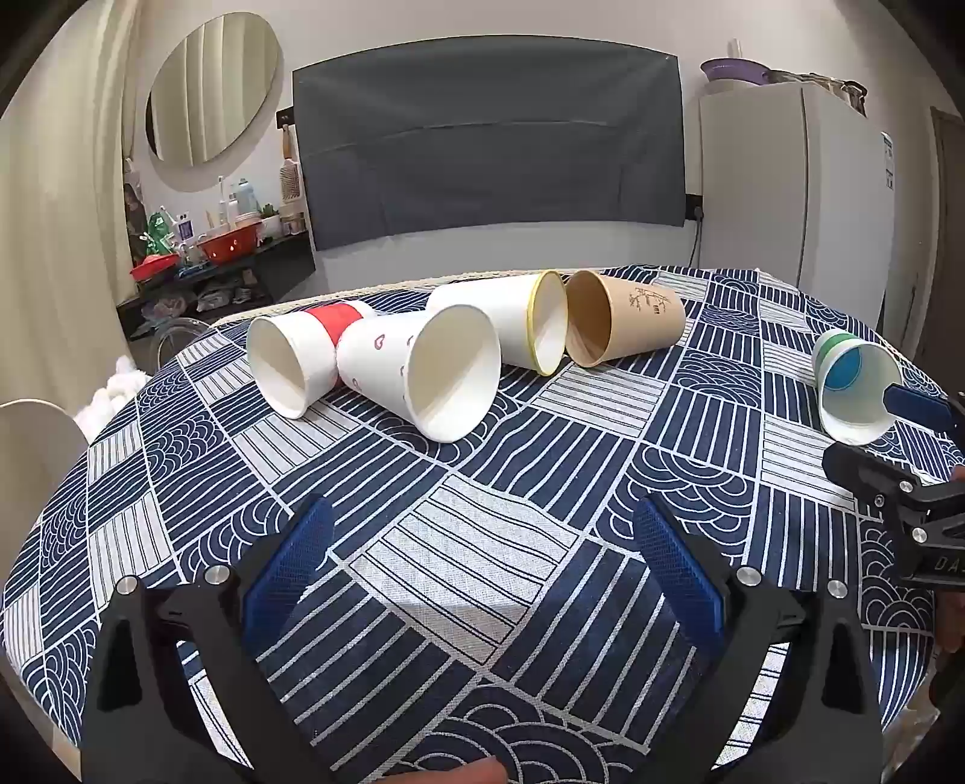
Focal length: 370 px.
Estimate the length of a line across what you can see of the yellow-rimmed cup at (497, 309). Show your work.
Real size: about 5.8 cm
Edge pixels: (493, 278), (505, 364)
Size in the image = sqrt((505 - 493)^2 + (364 - 278)^2) = 87 px
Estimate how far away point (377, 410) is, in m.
0.240
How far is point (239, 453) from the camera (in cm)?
20.7
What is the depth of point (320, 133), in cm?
79.5
